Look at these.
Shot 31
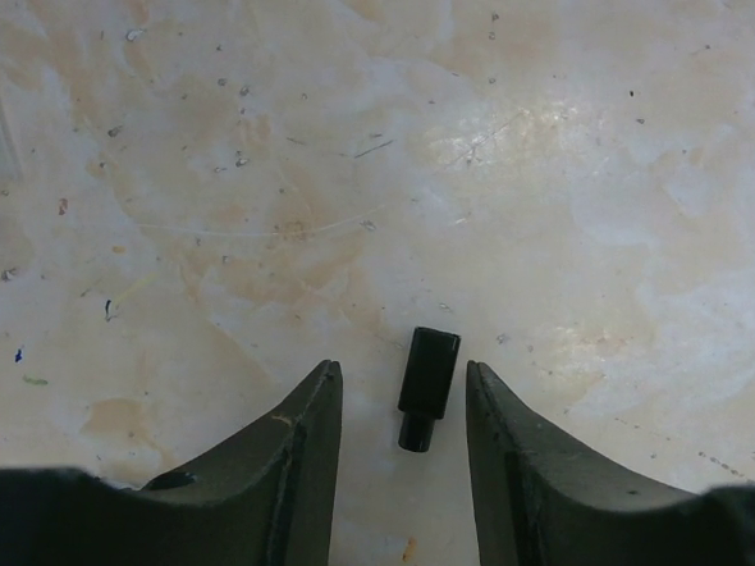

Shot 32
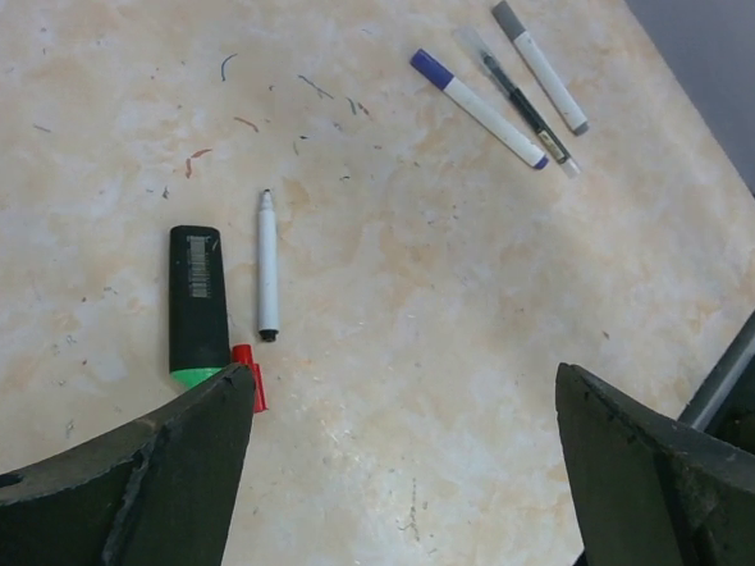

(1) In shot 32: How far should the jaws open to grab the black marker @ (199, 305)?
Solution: 2.5 cm
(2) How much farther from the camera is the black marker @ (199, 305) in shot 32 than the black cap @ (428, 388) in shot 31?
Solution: 10.5 cm
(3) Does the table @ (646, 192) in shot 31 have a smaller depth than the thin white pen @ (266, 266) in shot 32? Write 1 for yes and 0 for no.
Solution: 1
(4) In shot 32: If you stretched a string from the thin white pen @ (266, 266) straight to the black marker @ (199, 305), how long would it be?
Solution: 4.3 cm
